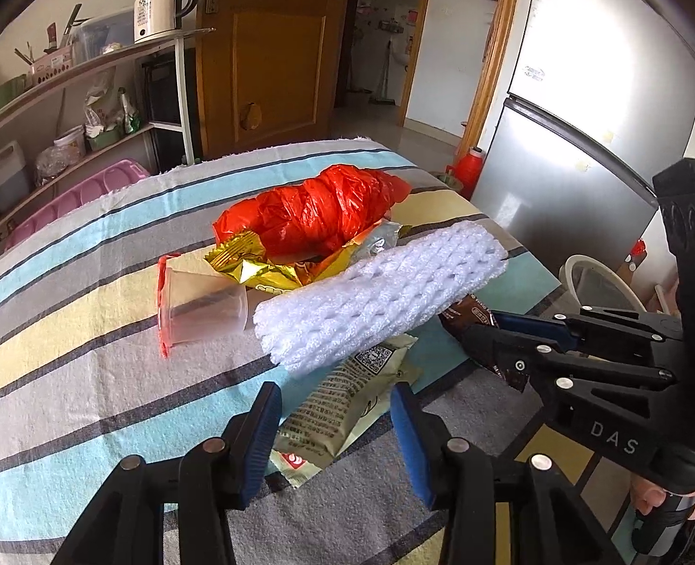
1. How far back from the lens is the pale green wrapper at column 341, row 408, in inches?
4.1 inches or so.
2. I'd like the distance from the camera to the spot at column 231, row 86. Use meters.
Roughly 0.860 meters.
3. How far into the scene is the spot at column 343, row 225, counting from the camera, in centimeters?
The spot at column 343, row 225 sits about 16.6 centimeters away.
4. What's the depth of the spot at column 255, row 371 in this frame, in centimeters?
Roughly 12.5 centimeters.
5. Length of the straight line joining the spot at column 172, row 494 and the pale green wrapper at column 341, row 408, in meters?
Best guess: 0.069 meters.
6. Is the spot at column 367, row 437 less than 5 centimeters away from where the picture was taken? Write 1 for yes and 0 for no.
0
